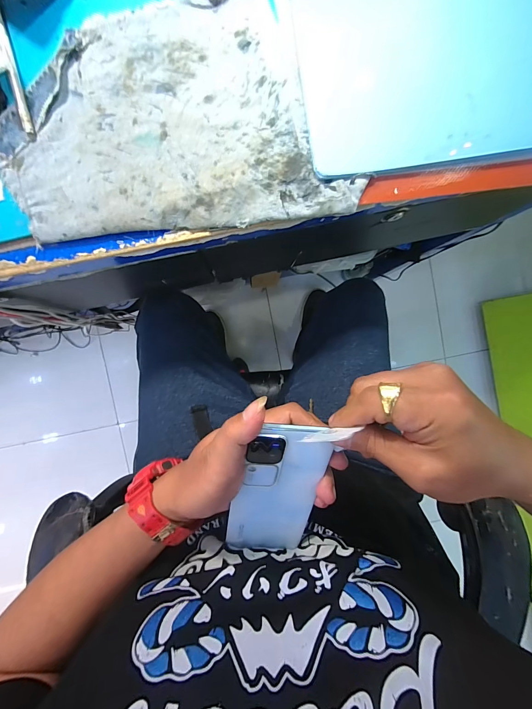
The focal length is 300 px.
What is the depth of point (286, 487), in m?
0.26
